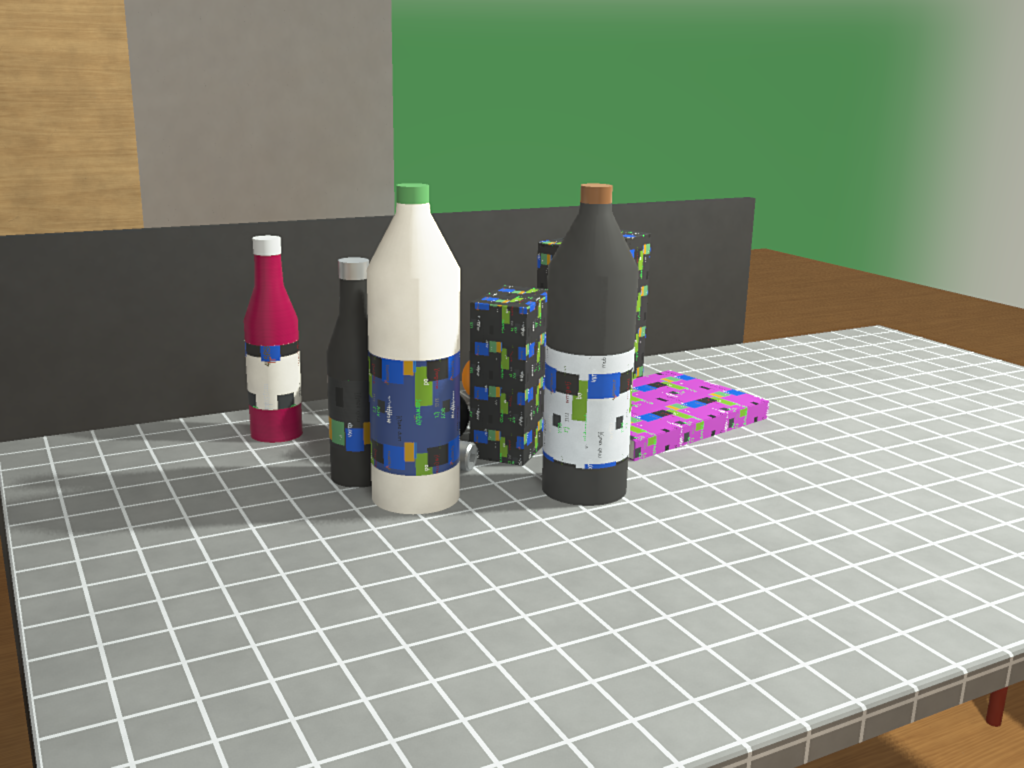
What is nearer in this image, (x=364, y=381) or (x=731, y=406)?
(x=364, y=381)

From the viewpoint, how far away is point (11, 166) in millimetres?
2025

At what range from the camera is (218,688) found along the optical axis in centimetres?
71.5

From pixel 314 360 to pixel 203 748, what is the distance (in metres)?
1.09

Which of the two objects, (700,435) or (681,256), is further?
(681,256)

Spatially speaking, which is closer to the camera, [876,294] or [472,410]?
[472,410]

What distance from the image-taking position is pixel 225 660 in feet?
2.46

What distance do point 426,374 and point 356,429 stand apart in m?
0.12

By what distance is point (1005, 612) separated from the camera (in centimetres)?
83.6

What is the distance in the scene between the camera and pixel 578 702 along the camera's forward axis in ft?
2.32

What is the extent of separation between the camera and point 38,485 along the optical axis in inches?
41.30

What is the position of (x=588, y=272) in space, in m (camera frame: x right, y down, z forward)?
(0.071, -0.104, 0.957)

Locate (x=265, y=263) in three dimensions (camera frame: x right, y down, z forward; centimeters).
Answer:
(-27.2, -13.3, 113.3)

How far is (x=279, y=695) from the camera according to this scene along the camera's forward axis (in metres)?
0.71

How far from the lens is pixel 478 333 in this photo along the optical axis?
1.10 m

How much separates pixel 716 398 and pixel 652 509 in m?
0.31

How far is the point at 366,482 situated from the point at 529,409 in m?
0.19
